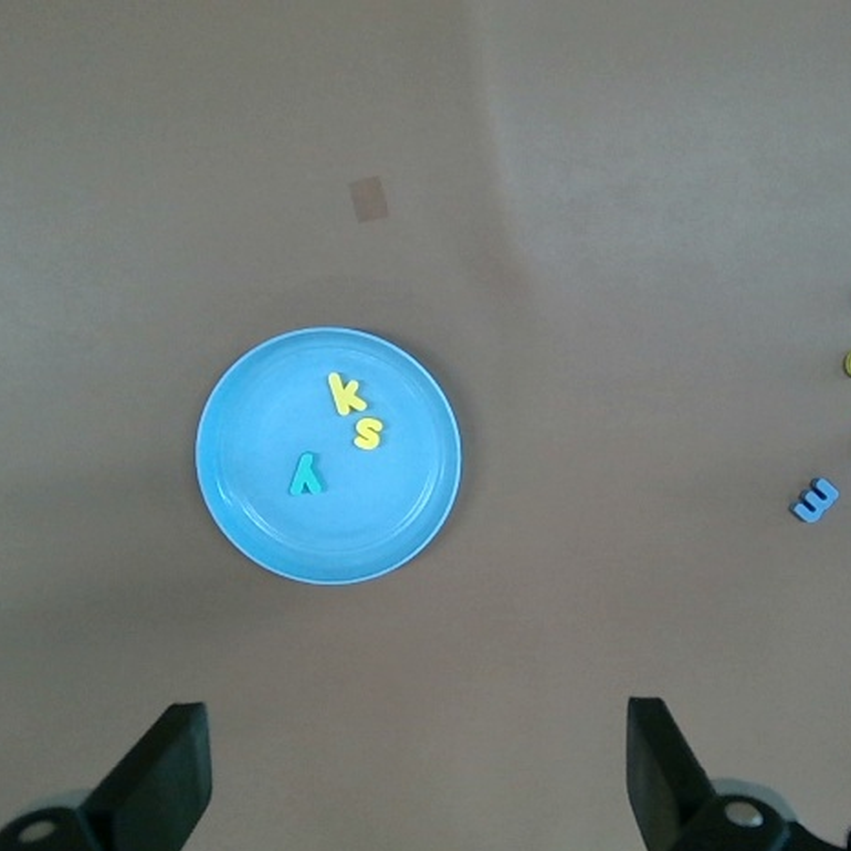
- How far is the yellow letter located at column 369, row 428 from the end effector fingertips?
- Looks like 15.6 inches.
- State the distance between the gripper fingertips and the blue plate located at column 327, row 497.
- roughly 16.0 inches
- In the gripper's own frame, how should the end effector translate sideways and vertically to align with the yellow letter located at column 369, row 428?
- Go 2.5 inches to the left and 1.7 inches up.
